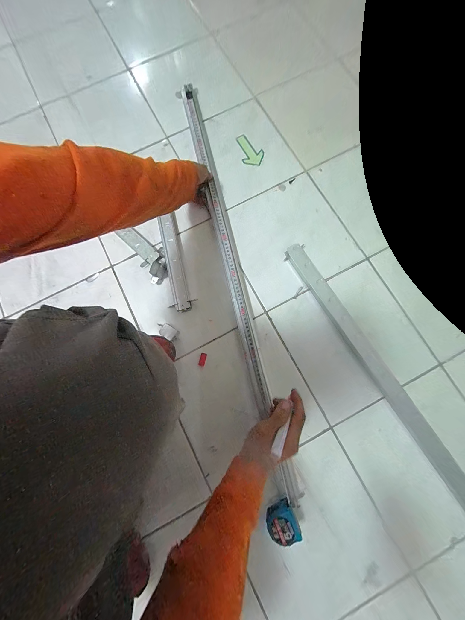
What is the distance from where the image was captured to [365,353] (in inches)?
18.24

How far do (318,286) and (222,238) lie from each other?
273 millimetres

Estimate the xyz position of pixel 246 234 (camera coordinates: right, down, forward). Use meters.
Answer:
(0.038, -0.199, 0.523)

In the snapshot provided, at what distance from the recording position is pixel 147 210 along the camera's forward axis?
0.330 metres

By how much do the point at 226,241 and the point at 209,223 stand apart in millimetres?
81

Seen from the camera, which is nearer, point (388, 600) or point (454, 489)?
point (454, 489)

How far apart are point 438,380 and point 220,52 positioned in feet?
4.031

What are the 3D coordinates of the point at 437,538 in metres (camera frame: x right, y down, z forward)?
(0.420, 0.468, 0.405)

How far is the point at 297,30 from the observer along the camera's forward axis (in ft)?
1.879

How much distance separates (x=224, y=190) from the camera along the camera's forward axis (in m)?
0.565

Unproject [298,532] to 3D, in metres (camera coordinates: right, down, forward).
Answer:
(0.125, 0.422, 0.374)

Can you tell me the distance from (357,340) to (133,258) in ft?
1.976

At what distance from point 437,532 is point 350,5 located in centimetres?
127.3

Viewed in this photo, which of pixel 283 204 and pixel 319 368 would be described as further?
pixel 283 204

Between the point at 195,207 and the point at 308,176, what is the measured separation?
0.332 meters

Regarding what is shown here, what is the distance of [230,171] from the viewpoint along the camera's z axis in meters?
0.579

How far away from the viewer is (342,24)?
0.546 m

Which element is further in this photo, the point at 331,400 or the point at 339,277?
the point at 339,277

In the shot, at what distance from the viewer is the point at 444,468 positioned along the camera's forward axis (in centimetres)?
41.7

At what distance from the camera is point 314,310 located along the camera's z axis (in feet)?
1.587

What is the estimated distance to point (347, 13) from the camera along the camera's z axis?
0.530 meters
